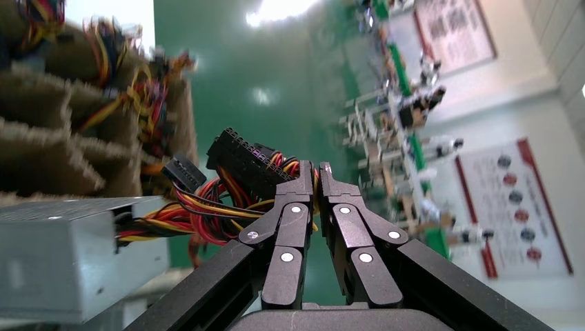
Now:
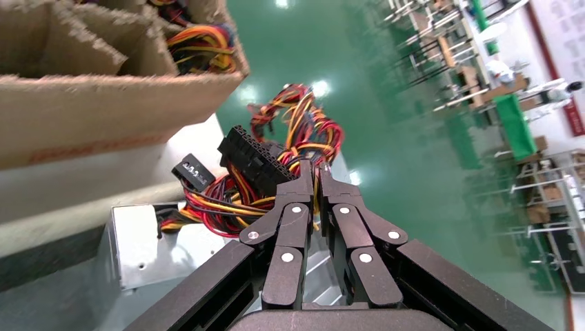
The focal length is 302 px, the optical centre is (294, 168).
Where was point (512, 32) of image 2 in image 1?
[442, 177]
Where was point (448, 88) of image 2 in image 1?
[388, 210]
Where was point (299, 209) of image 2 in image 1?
on the gripper
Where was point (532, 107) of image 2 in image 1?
[455, 243]
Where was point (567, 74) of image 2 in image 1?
[484, 221]
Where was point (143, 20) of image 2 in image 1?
[129, 154]
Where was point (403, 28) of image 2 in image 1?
[357, 152]
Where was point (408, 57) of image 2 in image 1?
[357, 177]
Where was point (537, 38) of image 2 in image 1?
[462, 186]
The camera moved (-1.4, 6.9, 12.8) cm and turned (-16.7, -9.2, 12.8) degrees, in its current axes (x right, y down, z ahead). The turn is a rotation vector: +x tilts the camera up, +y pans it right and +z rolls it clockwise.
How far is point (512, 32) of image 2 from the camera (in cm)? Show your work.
In image 1: (442, 177)
Lens distortion: small
With the camera's turn undone = (442, 177) rotated by (16.7, 9.2, -12.8) degrees = (506, 39)
Parallax in y = 39 - 32 = 7 px, too small to triangulate
Depth by eye ≈ 521.5 cm
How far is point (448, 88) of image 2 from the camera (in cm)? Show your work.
In image 1: (388, 210)
Lens distortion: small
With the camera's turn undone = (388, 210) rotated by (16.7, 9.2, -12.8) degrees = (444, 92)
Parallax in x = 444 - 448 = -4 px, too small to triangulate
Depth by eye ≈ 464.2 cm
